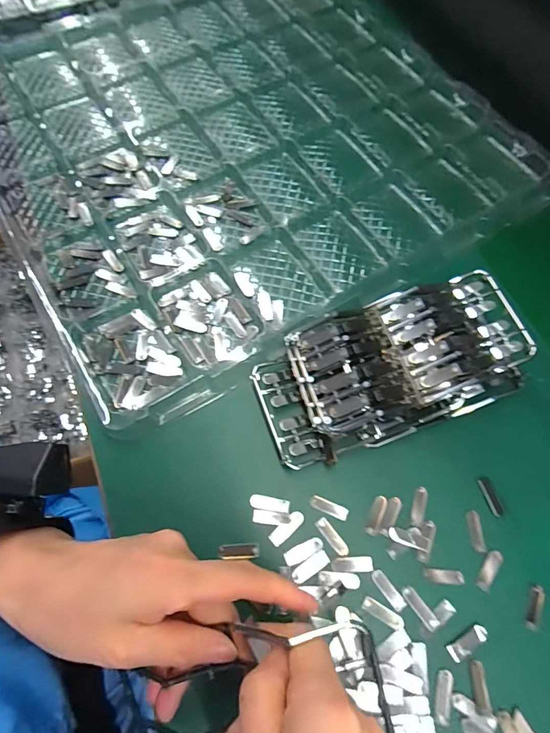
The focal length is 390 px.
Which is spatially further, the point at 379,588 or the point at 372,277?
the point at 372,277

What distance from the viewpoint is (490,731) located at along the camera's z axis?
0.787 feet

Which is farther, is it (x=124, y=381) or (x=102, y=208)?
(x=102, y=208)

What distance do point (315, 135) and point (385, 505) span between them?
391mm

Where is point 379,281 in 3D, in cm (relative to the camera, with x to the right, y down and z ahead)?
(9.6, -7.9, 35.9)

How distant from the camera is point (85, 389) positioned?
29.6 cm

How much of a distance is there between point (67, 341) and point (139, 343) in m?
0.054

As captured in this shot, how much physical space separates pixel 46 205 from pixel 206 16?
1.150 ft

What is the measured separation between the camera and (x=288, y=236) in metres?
0.378

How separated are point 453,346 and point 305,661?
0.221m

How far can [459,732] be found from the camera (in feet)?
0.787

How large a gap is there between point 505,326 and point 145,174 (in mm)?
372

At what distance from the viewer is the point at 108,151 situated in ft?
1.381

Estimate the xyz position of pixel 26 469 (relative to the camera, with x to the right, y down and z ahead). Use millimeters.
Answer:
(-135, 56, 214)

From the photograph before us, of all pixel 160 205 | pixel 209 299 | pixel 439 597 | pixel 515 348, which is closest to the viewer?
pixel 439 597

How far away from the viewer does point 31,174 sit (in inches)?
15.89

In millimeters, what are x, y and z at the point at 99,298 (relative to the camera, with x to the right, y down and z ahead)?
(-157, -61, 353)

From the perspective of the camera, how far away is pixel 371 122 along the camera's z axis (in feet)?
1.465

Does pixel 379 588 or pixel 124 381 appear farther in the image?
pixel 124 381

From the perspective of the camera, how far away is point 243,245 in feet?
1.245

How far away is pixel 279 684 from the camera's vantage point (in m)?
0.171

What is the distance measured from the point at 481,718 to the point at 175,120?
22.98 inches

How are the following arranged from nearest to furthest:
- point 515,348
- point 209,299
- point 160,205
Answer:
point 515,348 < point 209,299 < point 160,205
